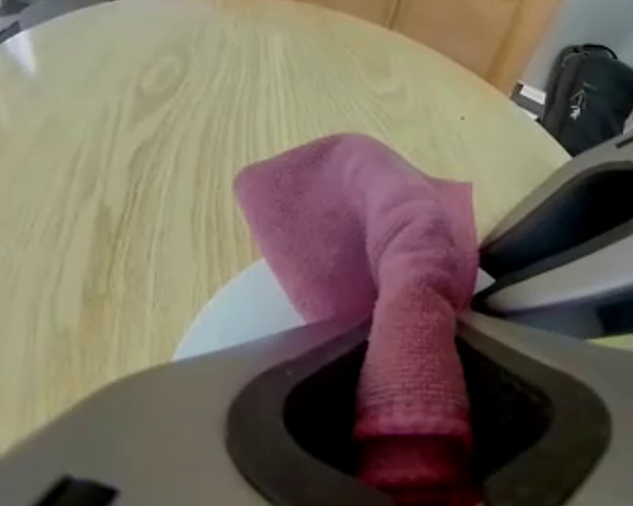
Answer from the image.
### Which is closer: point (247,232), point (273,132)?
Point (247,232)

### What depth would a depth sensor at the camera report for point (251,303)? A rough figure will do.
Around 12 cm

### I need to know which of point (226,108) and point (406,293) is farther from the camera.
Point (226,108)

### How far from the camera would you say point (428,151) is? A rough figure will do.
Around 19 cm

